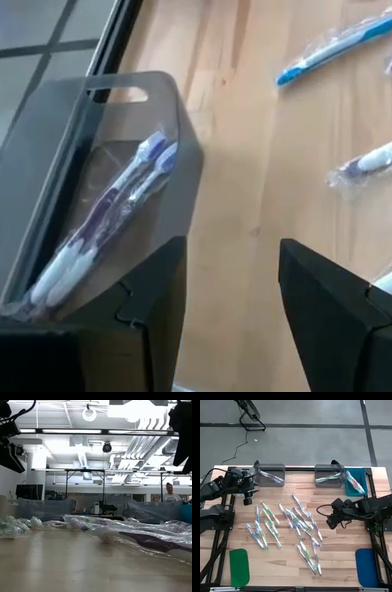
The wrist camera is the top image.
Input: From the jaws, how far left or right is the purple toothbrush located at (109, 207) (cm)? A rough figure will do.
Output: Probably 9 cm to the left.
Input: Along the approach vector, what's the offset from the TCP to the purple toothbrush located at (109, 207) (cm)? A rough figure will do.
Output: The purple toothbrush located at (109, 207): 18 cm.
